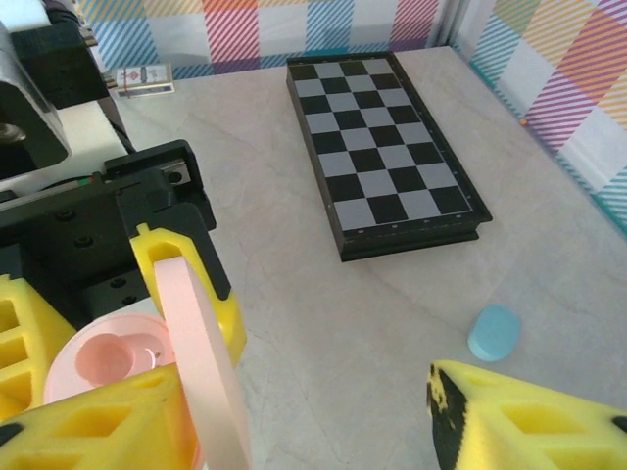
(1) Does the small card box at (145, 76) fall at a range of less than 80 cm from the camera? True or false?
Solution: true
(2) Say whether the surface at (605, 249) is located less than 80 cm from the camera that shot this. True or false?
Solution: true
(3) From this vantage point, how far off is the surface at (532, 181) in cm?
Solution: 54.4
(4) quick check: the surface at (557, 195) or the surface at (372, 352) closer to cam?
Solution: surface at (372, 352)
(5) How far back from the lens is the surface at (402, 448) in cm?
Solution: 34.4
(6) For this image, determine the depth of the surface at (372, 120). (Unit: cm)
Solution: 53.3
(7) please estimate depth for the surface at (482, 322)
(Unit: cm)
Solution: 39.1
